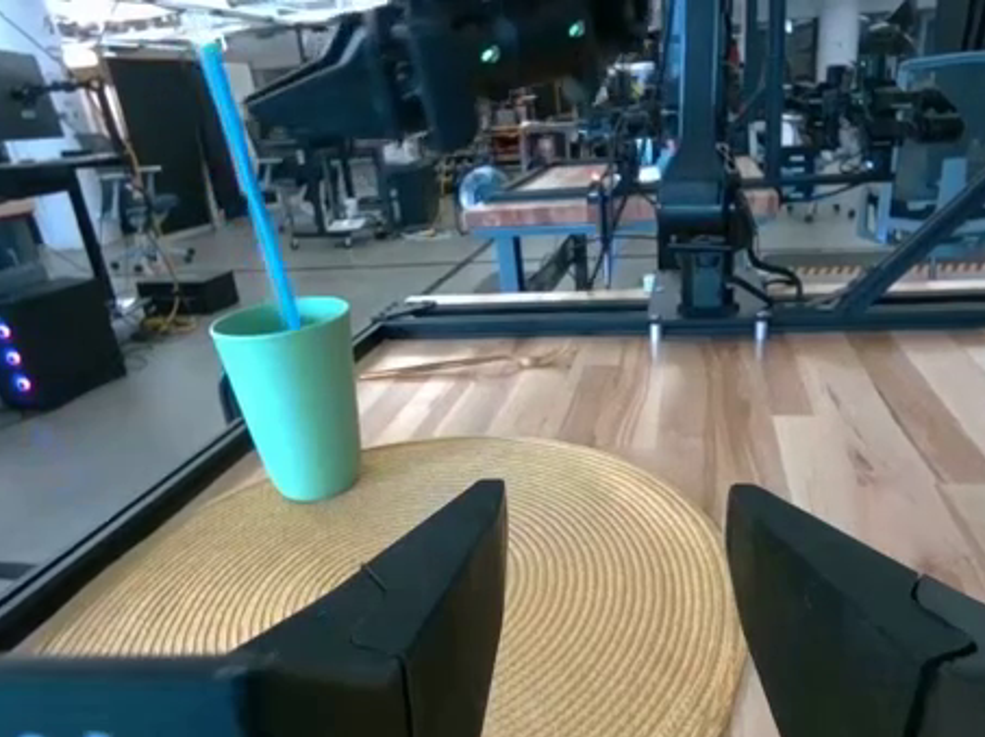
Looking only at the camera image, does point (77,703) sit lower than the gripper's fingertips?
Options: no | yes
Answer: yes
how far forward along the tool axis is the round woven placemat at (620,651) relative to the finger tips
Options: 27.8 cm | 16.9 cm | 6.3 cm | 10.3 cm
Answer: 16.9 cm
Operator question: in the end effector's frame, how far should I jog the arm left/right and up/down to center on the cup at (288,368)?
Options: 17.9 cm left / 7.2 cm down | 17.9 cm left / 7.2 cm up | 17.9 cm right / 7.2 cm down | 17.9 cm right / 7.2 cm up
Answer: 17.9 cm left / 7.2 cm down
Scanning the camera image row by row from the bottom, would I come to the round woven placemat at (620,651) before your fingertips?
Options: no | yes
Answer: yes
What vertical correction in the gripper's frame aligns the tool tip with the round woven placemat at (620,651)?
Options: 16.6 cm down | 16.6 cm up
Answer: 16.6 cm down
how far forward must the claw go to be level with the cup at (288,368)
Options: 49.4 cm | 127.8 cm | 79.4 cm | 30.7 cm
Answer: 30.7 cm
